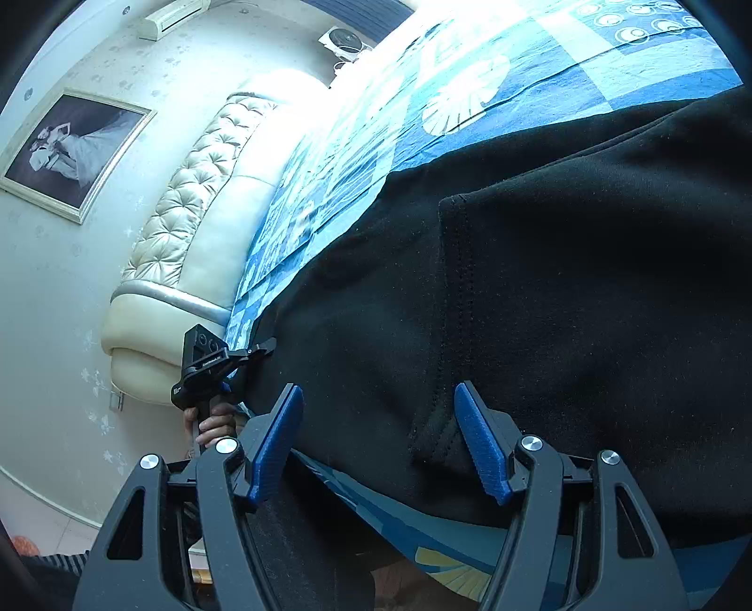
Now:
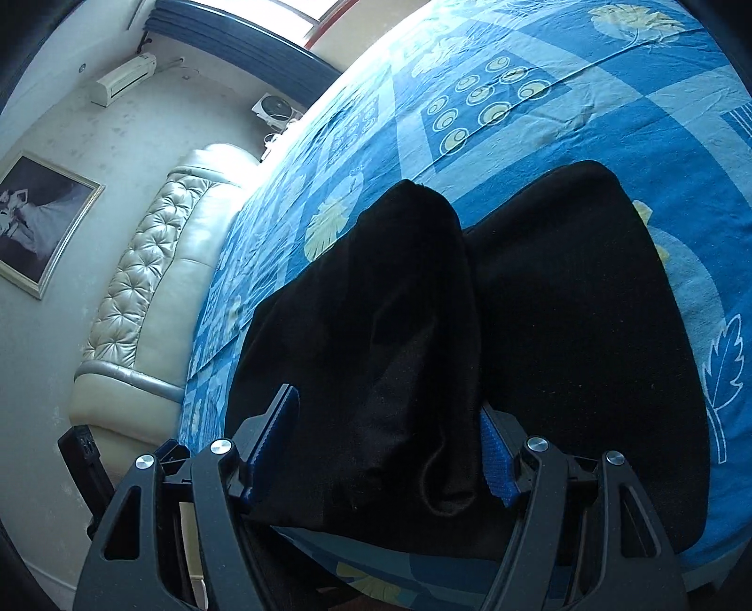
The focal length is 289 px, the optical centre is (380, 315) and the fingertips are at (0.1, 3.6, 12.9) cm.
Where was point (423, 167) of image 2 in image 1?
[602, 49]
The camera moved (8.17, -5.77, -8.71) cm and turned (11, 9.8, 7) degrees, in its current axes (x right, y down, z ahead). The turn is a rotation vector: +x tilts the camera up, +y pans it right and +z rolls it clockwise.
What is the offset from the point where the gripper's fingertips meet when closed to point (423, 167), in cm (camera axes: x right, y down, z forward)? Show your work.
Match in image 1: (602, 49)
Lens distortion: too large to triangulate
Depth by eye: about 23.9 cm
Right of the camera: about 4.0 cm
Down from the camera: about -13.6 cm
Offset = (right, down, depth) - fingertips = (4.0, -13.6, 23.9) - (0.1, 3.6, 12.9) = (3.9, -17.2, 11.0) cm
Between the fingers? no
